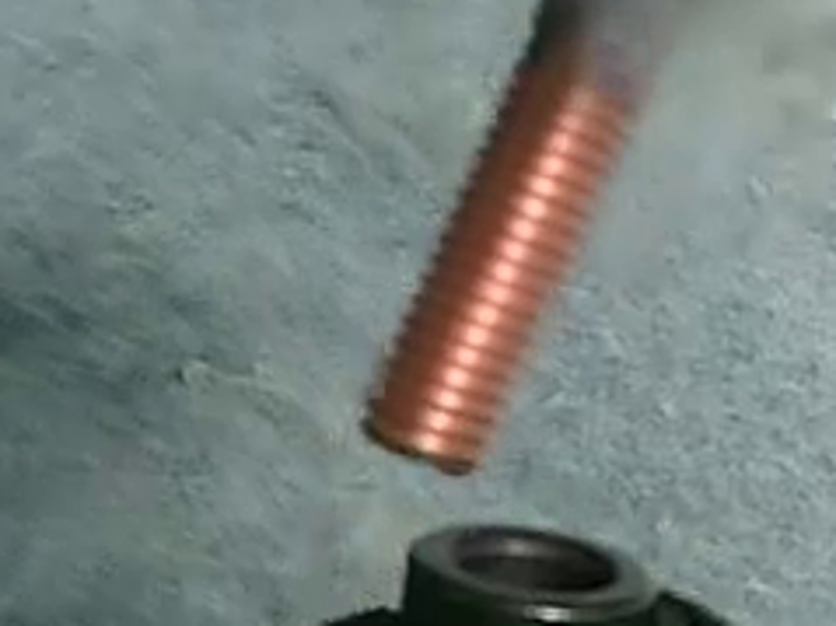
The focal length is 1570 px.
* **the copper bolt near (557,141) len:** 31 mm
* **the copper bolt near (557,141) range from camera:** 108 mm
